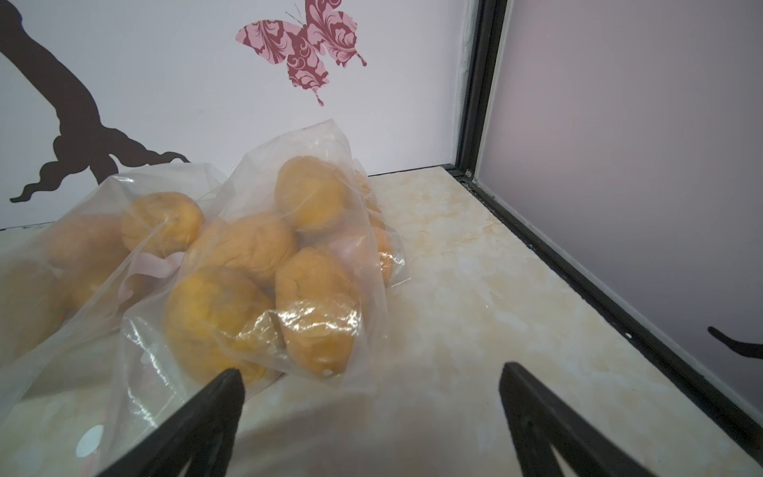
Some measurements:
Only counting the approach direction, the potatoes at pixel x=244, y=248 is forward of the fingertip plane by 0.113 m.
